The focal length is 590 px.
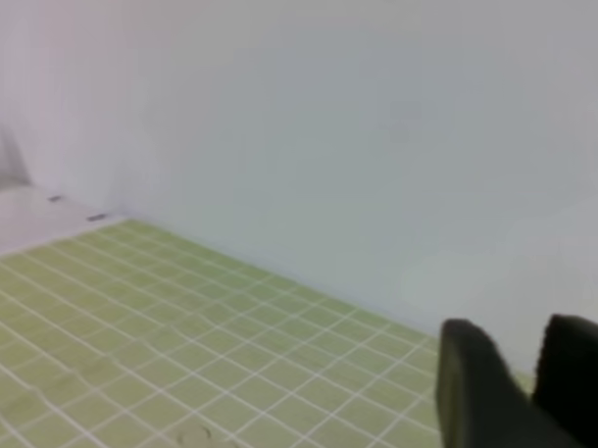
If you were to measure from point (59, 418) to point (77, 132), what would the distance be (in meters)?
0.66

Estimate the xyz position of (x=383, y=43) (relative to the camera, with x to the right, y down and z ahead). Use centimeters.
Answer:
(8.8, -18.8, 63.1)

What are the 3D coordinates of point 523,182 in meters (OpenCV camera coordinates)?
(0.215, -0.039, 0.579)

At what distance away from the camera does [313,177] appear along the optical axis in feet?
2.42

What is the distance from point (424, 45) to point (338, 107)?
12.3 centimetres

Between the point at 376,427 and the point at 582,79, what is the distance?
34.8 cm

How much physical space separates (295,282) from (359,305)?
0.320 ft

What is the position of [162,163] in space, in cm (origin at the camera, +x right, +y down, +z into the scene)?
(-21.1, -9.4, 92.0)

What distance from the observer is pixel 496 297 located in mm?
628

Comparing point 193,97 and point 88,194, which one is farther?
point 88,194

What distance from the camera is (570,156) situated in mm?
547

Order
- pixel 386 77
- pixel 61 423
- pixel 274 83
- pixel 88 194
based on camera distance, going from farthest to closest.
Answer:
pixel 88 194 → pixel 274 83 → pixel 386 77 → pixel 61 423

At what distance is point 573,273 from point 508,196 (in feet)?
0.30

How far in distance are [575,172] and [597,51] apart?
104 mm

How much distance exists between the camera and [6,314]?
0.68 meters

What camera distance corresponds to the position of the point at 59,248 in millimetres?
873

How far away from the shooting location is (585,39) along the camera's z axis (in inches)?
20.26

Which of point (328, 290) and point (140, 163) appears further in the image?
point (140, 163)

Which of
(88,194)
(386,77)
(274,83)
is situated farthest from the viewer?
(88,194)

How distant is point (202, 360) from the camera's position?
1.991ft

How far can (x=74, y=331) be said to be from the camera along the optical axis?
0.65 metres

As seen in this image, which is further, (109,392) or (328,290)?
(328,290)

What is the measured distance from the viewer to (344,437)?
50.6 cm
